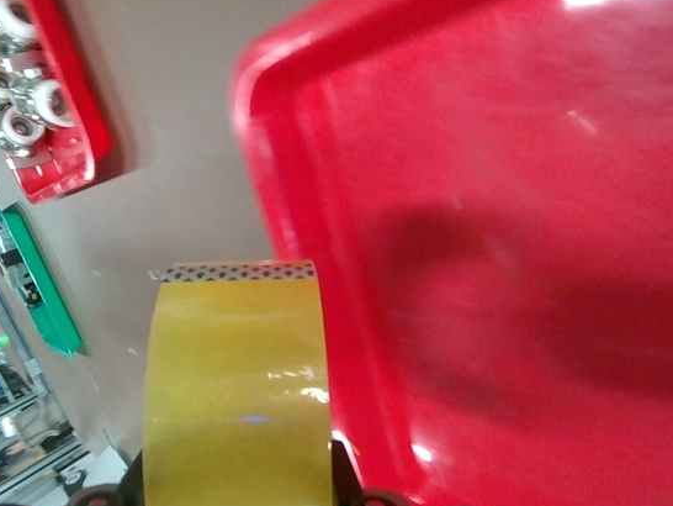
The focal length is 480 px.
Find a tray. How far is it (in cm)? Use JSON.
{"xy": [477, 237], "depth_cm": 21.5}
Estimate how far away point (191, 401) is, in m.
0.12
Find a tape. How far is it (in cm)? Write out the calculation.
Location: (239, 425)
Edges: (143, 423), (329, 423)
Size in pixels = 329 - 143 = 186 px
Actual size ≈ 4.8 cm
Depth = focal length · actual size / size in pixels = 480 · 4.8 / 186 = 12.4 cm
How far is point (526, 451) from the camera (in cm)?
24.6
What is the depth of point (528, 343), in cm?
21.9
